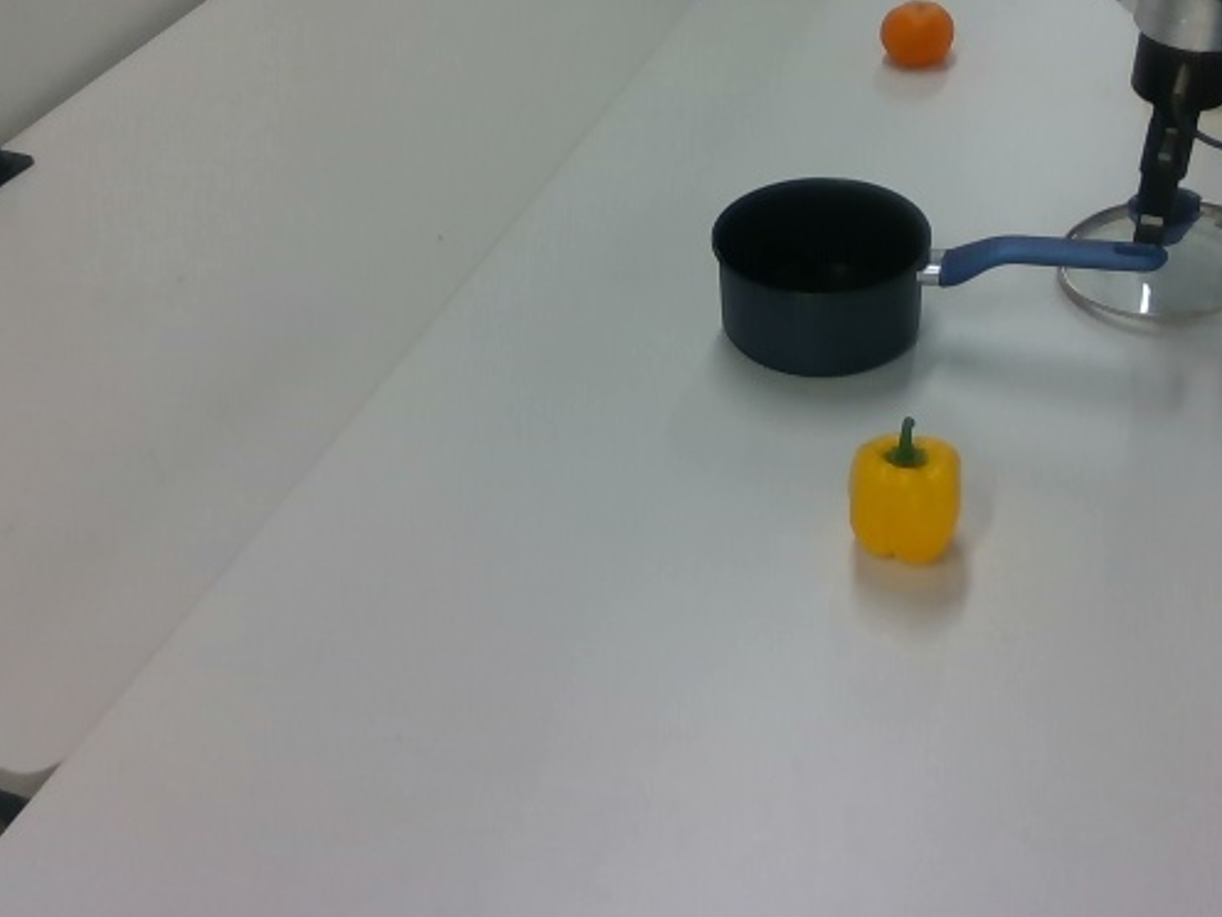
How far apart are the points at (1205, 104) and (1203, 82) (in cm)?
2.0
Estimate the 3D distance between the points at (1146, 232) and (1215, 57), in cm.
15.3
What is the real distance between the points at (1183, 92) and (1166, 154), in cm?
4.6
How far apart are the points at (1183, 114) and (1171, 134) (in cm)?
1.9
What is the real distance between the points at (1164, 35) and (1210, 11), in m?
0.038
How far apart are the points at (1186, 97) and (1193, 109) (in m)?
0.012
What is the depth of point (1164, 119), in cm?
111.8
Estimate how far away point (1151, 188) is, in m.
1.126
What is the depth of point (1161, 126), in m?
1.121
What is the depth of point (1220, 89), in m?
1.101
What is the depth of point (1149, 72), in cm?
110.9
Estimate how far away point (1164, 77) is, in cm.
110.0
